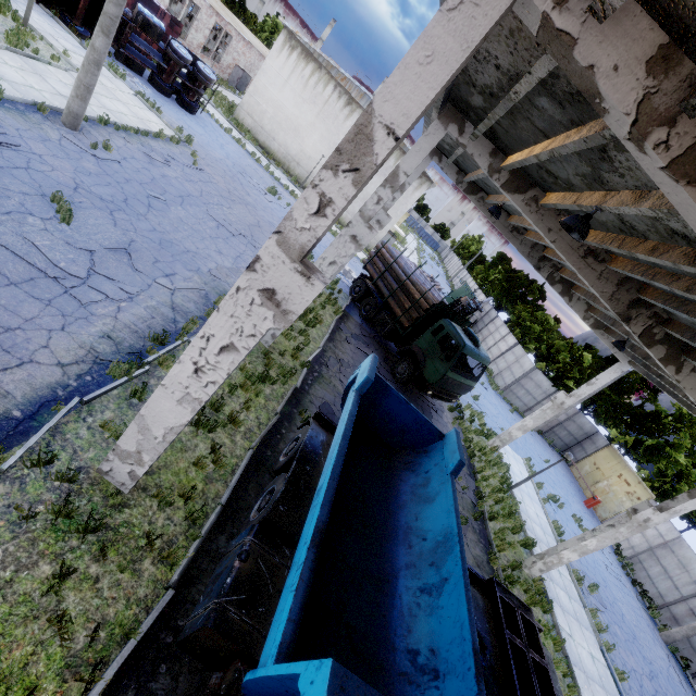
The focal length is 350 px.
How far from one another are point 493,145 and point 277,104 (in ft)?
90.9

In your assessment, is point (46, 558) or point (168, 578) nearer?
point (46, 558)

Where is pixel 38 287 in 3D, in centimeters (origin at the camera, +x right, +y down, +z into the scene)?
(-620, -121, 697)

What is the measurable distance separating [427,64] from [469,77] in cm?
419

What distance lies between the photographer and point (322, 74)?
90.5ft

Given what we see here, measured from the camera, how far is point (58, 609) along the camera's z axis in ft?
14.0

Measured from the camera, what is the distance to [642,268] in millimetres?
7340

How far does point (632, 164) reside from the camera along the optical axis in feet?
14.7

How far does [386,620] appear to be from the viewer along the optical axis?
5113 millimetres

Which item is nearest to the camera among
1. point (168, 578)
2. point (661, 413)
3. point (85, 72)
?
point (168, 578)

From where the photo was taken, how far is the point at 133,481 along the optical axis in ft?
17.9

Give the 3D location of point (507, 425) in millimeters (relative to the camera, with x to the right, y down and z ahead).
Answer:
(11581, 5652, 25297)

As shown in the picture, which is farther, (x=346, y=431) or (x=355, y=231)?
(x=355, y=231)

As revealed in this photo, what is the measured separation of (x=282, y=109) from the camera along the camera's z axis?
29.0 m

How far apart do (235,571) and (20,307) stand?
20.3 feet

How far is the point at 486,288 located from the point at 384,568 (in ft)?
197

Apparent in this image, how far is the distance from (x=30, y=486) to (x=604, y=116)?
7908mm

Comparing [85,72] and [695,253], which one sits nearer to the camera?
[695,253]

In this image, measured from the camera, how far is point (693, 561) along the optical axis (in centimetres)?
1984

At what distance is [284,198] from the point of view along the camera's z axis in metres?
24.5

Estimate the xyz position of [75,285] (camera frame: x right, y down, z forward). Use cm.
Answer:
(-592, -136, 757)

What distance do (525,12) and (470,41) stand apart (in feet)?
1.63

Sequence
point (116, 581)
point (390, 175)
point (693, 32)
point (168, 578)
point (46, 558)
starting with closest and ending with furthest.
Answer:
point (693, 32)
point (46, 558)
point (116, 581)
point (168, 578)
point (390, 175)
